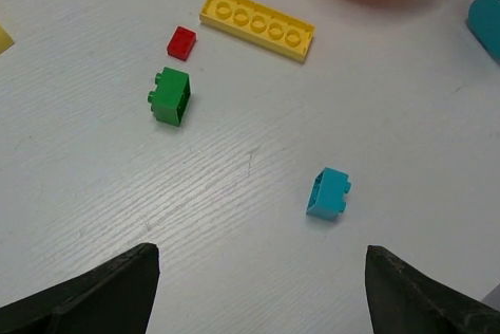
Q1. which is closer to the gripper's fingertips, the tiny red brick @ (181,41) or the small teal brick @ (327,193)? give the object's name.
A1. small teal brick

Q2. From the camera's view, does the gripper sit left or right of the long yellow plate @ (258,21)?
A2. right

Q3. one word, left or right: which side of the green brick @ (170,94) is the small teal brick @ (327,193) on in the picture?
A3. right

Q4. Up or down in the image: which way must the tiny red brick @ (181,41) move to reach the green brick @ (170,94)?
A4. down

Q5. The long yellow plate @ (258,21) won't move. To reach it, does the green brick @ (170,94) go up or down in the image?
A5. up

